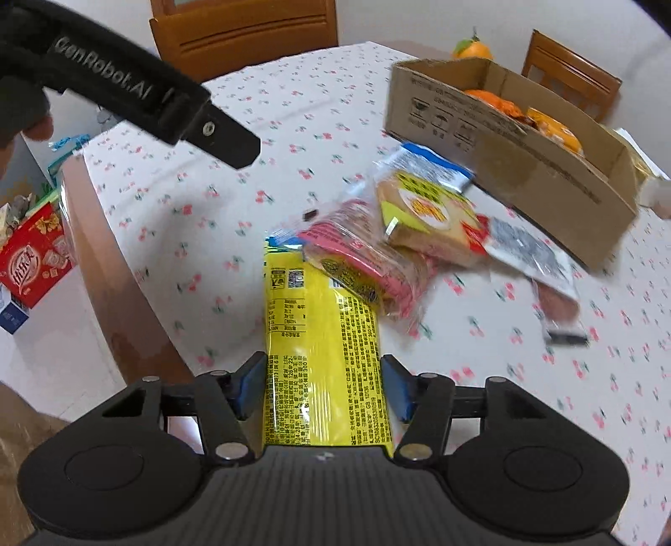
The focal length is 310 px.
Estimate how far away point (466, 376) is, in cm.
16.0
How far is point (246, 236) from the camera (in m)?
0.213
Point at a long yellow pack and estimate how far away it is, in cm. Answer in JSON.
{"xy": [325, 397], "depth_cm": 13.0}
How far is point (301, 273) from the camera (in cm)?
16.3
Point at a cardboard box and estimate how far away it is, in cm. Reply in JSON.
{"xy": [576, 200], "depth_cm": 17.8}
